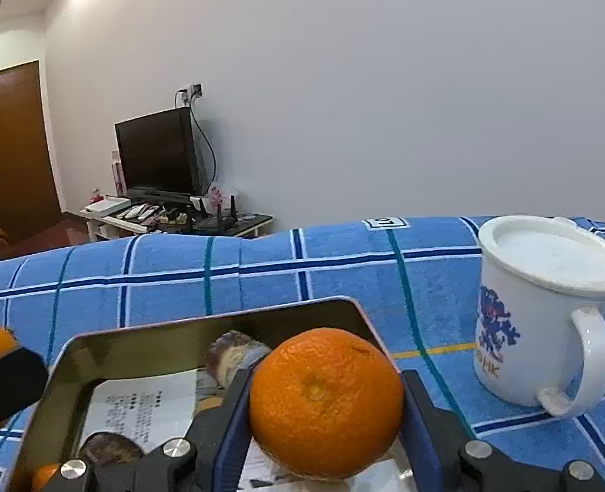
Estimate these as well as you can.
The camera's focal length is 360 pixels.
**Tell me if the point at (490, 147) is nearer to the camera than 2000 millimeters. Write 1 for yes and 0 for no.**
1

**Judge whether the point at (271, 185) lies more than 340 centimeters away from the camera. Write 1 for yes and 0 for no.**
0

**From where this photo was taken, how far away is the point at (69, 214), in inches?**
The depth is 149.1 inches.

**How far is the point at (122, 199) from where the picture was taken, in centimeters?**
Maybe 214.1 centimeters.

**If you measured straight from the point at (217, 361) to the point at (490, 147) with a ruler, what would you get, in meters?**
Straight line: 1.048 meters.

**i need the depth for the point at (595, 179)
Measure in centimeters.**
Somewhere near 77.3 centimeters.

